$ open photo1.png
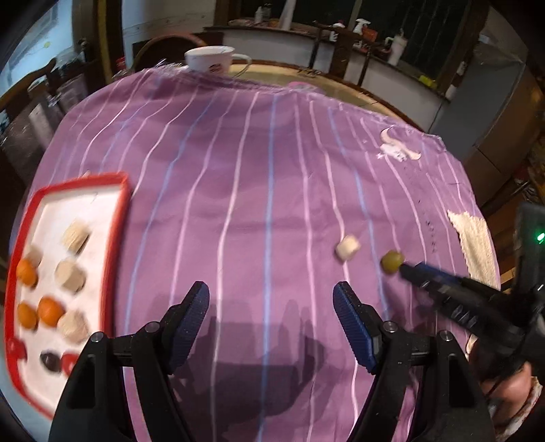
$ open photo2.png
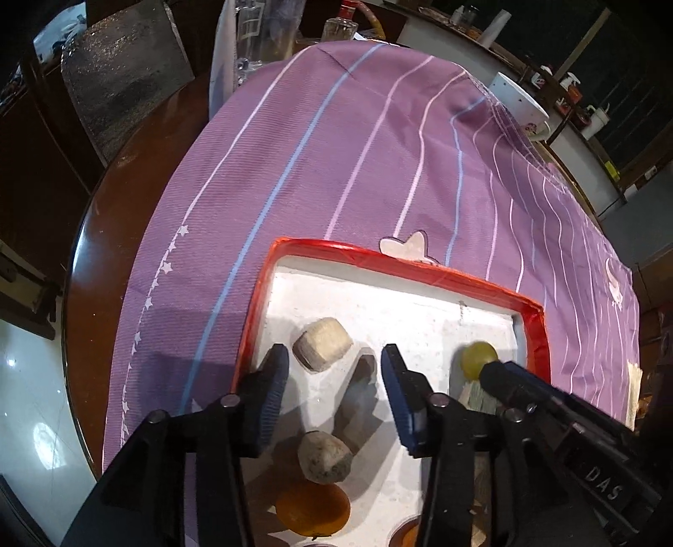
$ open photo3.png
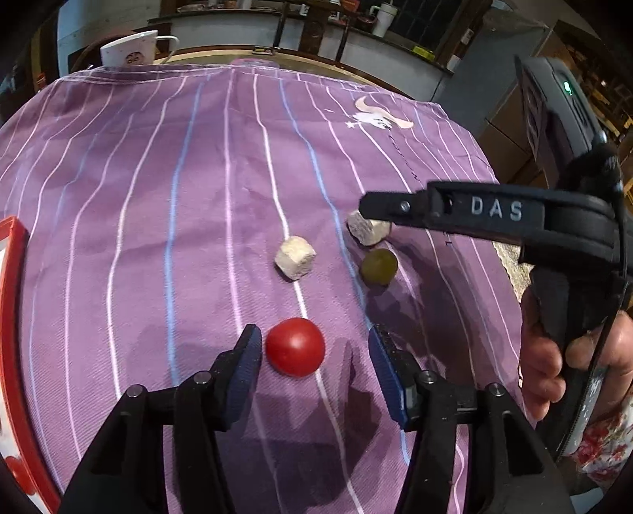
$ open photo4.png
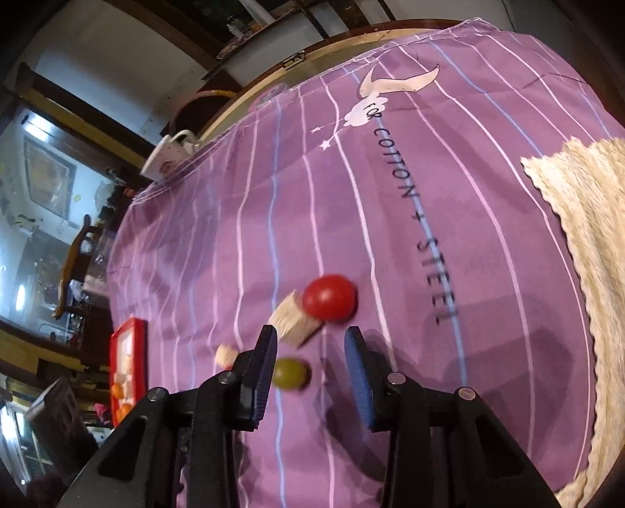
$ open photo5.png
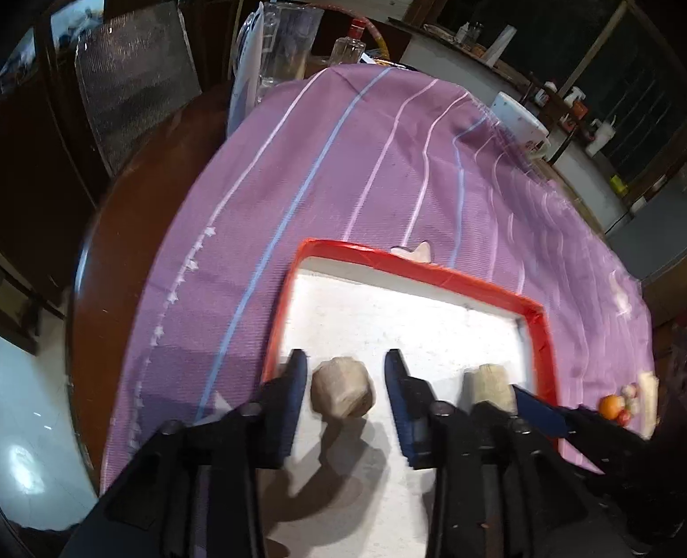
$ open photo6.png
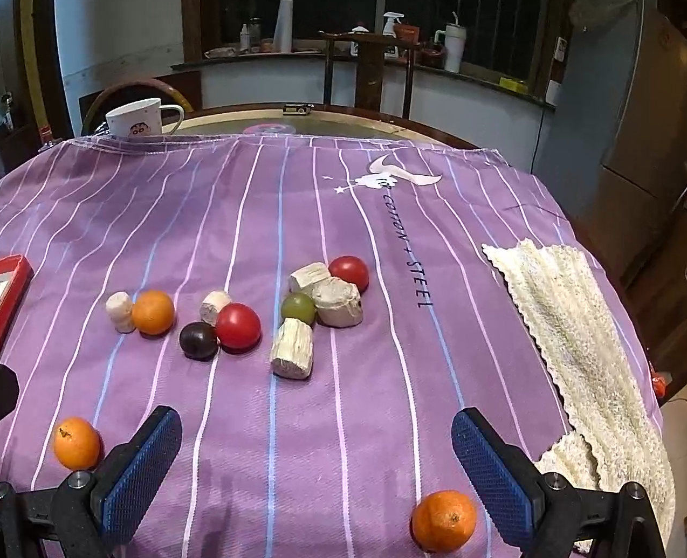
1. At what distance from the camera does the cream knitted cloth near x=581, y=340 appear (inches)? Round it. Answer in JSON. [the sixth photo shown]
{"value_in": 9}
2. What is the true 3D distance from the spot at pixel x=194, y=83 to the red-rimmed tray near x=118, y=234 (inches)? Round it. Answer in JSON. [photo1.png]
{"value_in": 14}
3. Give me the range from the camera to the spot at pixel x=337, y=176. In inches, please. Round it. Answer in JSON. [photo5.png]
{"value_in": 8}
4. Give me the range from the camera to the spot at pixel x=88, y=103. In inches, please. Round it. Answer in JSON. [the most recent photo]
{"value_in": 51}
